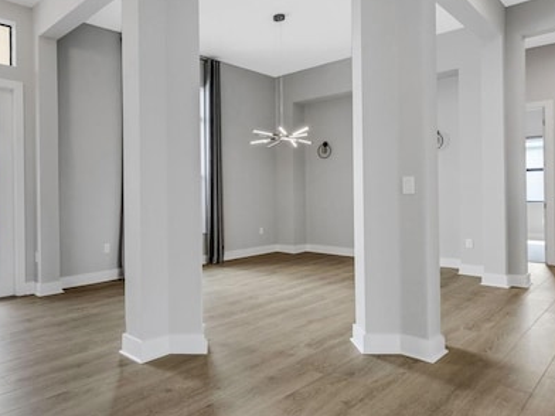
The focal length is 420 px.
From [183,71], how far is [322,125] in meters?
5.23

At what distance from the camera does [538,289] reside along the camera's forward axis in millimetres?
5092

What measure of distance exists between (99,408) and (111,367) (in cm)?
52

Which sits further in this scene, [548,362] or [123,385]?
[548,362]

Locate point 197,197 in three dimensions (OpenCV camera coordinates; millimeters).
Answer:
(-574, -75, 2877)

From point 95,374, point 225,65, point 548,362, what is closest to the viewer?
point 95,374

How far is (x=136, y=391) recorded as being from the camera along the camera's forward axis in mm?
2285

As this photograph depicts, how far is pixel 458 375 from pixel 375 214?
108 cm

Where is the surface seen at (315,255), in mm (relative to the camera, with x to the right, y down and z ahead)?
(606, 825, 7545)

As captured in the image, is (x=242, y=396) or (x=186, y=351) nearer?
(x=242, y=396)

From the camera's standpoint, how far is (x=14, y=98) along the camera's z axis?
4.18 m

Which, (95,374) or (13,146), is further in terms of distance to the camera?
(13,146)

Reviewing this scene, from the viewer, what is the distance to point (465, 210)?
5960mm

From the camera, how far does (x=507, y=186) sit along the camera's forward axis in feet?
17.0

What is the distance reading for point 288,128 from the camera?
308 inches

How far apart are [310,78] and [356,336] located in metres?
5.33

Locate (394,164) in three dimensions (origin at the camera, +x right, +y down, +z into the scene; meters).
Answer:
(0.78, -0.30, 3.01)

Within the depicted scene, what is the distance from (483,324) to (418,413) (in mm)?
1771

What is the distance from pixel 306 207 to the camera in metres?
8.05

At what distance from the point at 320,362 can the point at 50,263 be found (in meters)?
3.26

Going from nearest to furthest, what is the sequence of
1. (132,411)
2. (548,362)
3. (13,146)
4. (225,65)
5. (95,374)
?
(132,411), (95,374), (548,362), (13,146), (225,65)

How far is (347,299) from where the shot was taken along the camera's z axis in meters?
4.43

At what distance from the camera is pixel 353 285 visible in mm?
5083
